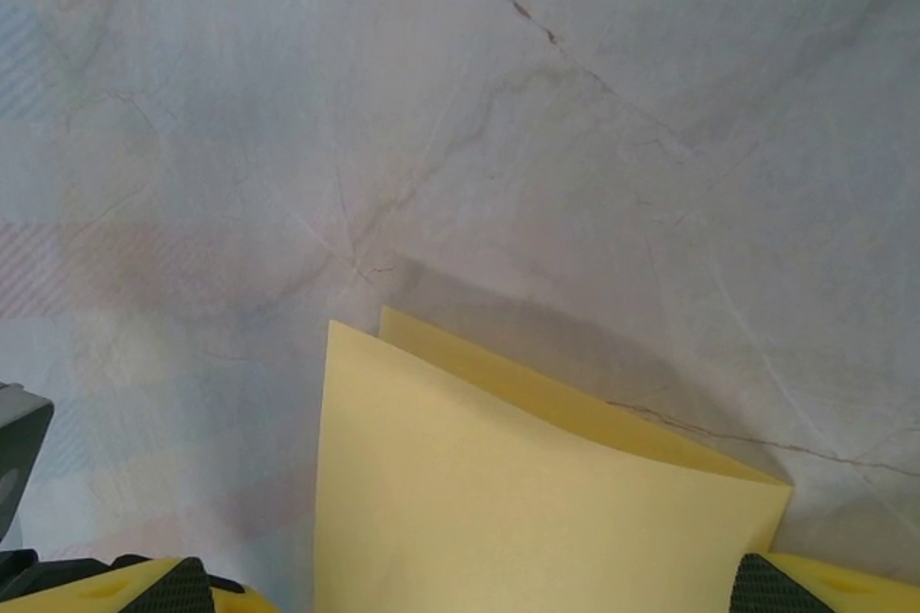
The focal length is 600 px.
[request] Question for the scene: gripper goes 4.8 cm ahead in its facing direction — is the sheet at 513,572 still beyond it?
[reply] no
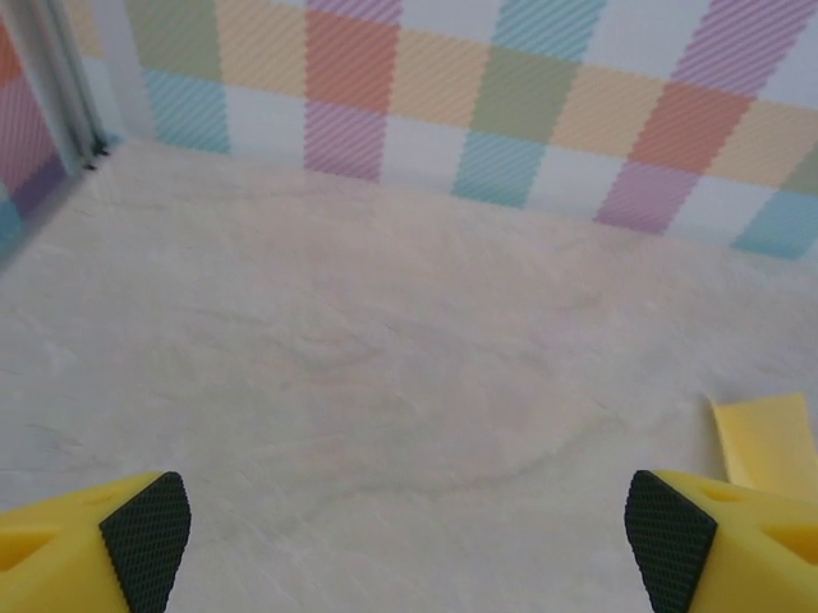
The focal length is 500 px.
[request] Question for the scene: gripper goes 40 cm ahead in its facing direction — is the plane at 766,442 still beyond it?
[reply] no
